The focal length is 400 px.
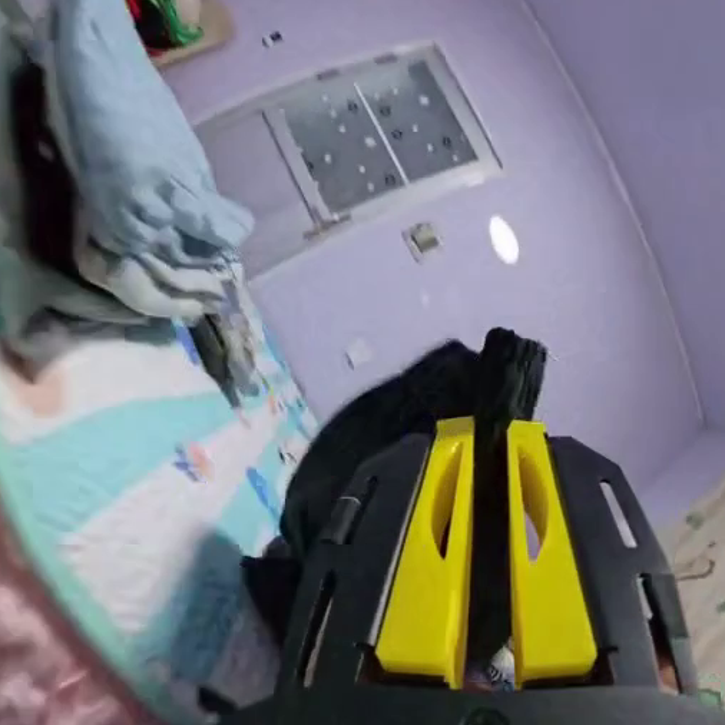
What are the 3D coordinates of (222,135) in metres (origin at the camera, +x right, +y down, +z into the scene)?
(-0.925, -1.361, 2.285)

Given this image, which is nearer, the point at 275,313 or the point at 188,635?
the point at 188,635

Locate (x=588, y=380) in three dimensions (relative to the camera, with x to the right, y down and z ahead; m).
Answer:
(1.497, 0.091, 2.413)

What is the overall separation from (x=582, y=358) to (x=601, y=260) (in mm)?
729

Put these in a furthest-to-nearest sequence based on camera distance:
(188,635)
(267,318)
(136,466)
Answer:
1. (267,318)
2. (136,466)
3. (188,635)

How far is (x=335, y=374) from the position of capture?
7.461 feet

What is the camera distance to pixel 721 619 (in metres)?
1.085

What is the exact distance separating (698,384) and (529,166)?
85.51 inches

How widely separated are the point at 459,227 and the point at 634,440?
1.975 metres

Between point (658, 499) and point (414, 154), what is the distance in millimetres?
2901

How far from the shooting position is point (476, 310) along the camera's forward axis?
7.719 ft

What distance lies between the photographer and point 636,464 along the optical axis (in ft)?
7.994

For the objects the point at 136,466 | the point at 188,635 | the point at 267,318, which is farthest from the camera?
the point at 267,318

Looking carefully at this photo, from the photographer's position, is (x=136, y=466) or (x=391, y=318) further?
(x=391, y=318)

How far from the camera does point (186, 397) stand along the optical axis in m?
0.652

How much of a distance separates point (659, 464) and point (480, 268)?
2.078 metres

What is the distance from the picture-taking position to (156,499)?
393 millimetres

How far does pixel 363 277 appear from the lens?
2.303 meters

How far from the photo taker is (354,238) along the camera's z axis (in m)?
2.307

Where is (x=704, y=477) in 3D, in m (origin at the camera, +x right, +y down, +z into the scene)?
(2.389, 0.783, 2.065)

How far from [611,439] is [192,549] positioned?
110.73 inches

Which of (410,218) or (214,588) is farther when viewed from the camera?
(410,218)

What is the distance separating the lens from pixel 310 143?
231.8 cm
